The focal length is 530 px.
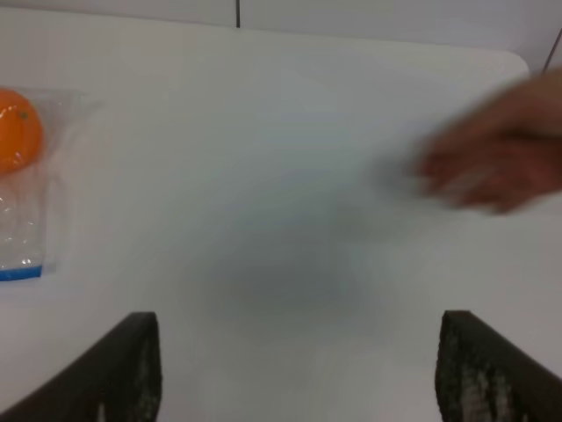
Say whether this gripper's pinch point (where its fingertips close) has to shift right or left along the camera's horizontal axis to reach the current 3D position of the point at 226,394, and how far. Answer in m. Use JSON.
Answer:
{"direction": "left", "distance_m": 0.042}

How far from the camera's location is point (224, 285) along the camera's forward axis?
44.0 cm

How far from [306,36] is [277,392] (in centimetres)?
47.3

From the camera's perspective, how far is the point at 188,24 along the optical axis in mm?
698

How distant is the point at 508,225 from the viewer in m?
0.50

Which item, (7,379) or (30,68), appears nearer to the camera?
(7,379)

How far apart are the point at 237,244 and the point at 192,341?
0.318ft

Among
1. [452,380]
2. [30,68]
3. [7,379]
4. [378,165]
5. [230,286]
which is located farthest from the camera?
[30,68]

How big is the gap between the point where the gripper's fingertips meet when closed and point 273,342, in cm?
29.7

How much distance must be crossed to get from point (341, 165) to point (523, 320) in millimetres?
218

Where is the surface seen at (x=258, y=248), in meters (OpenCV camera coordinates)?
(-0.021, 0.032, 0.467)

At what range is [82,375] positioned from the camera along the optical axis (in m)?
0.09

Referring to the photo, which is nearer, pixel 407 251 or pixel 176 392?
pixel 176 392

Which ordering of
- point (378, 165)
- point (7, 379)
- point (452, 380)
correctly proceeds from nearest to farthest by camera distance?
point (452, 380)
point (7, 379)
point (378, 165)

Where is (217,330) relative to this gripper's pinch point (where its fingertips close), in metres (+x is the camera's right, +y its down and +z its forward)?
(-0.053, 0.061, 0.293)

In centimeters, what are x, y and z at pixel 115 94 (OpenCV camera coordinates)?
(-18.5, -12.9, 59.4)

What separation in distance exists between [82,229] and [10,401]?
152mm

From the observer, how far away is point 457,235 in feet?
1.60

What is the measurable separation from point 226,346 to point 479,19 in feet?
1.68

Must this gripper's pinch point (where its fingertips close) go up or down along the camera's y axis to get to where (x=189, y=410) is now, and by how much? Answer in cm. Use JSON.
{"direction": "down", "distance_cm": 10.7}

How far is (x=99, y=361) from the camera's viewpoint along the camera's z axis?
0.307ft

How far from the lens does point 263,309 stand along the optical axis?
0.43m

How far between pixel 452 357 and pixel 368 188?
41.5 cm

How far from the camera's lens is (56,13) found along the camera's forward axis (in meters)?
0.70

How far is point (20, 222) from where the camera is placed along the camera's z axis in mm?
471

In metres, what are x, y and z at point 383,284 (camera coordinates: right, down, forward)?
(0.084, 0.061, 0.449)

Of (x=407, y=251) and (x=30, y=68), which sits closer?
(x=407, y=251)
